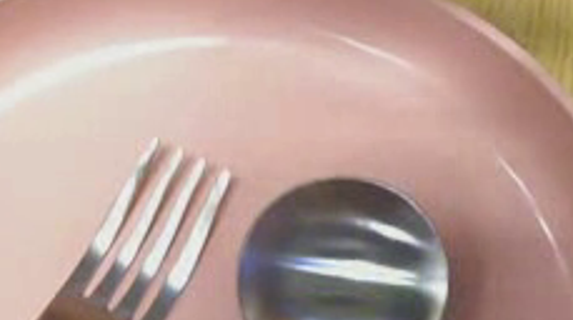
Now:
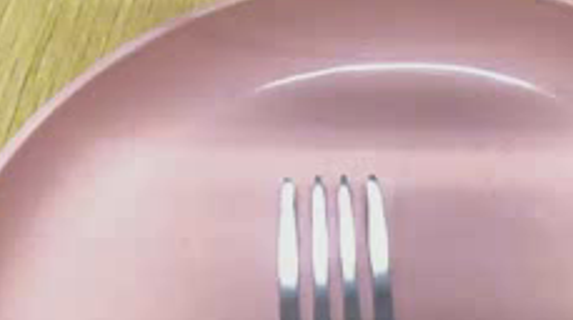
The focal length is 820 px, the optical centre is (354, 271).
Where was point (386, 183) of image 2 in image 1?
[207, 152]
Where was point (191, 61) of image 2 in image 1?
[25, 26]
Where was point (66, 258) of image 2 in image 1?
out of view
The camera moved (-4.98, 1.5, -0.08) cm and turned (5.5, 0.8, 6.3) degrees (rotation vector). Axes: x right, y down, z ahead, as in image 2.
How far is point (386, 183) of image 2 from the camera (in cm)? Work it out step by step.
Same point in image 1: (207, 152)
Lens distortion: too large to triangulate
Depth by eye: about 18.8 cm
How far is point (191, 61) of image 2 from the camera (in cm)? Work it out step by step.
Same point in image 1: (25, 26)
Lens distortion: too large to triangulate
Depth by eye: about 18.3 cm
